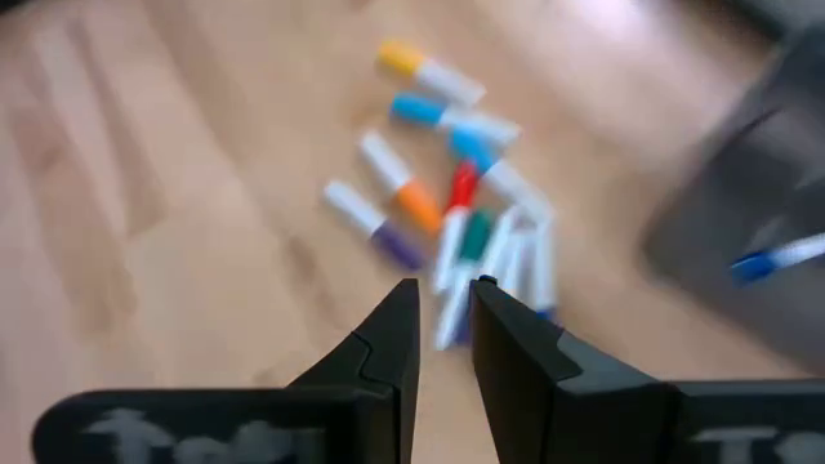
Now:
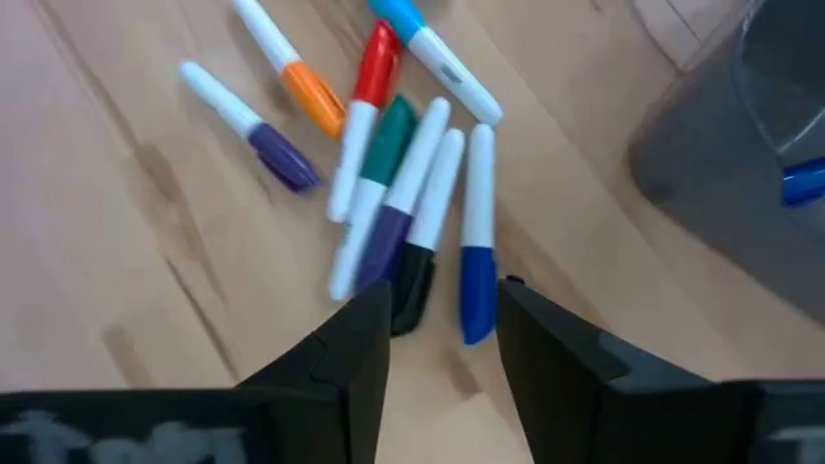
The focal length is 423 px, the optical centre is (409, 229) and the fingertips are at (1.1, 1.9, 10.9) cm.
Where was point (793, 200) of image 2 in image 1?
[751, 277]
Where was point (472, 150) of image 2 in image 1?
[535, 239]
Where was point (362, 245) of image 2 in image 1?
[458, 311]
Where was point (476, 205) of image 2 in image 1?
[541, 277]
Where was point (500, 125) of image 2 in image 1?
[552, 224]
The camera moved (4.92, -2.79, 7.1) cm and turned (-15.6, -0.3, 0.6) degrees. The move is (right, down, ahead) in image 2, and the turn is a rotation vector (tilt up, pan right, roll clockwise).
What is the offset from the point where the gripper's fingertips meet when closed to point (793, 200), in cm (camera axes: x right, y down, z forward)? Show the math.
Match in image 1: (751, 277)
Lens distortion: small
Corrected for the turn = (751, 277) rotated by (15.6, 0.3, -0.6) degrees = (757, 157)
Disparity in y = 157 - 200 = -43 px
Pixels from centre = 157 - 229 = -72 px
Depth = (focal length * move down - pixels from centre * move ahead) / disparity = (423 * (-2.79) - (-72) * 7.1) / (-43) = (-1180.17 - (-511.2)) / (-43) = -668.97 / (-43) = 15.6 cm
Right of the camera: about 14.4 cm
Down from the camera: about -1.1 cm
Offset = (right, down, depth) - fingertips = (14.4, -1.1, 15.6) - (1.1, 1.9, 10.9) = (13.3, -3.0, 4.7) cm
If I closed now, would that point be between the fingertips? no
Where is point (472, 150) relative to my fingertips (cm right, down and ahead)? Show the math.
Match in image 1: (535, 239)
Lens distortion: small
Corrected for the turn = (535, 239) rotated by (15.6, 0.3, -0.6) degrees = (541, 120)
Disparity in x = 541 - 472 = 69 px
Pixels from centre = 541 - 409 = 132 px
Depth = (focal length * move right - pixels from centre * move ahead) / disparity = (423 * 4.92 - 132 * 7.1) / 69 = (2081.16 - 937.2) / 69 = 1143.96 / 69 = 16.6 cm
Right of the camera = (x - centre x) * depth / focal length = (472 - 409) * 16.6 / 423 = 2.5 cm
Down from the camera = (y - centre y) * depth / focal length = (150 - 229) * 16.6 / 423 = -3.1 cm
Offset = (right, down, depth) - fingertips = (2.5, -3.1, 16.6) - (1.1, 1.9, 10.9) = (1.4, -5.0, 5.7) cm
If I closed now, would that point be between the fingertips? no
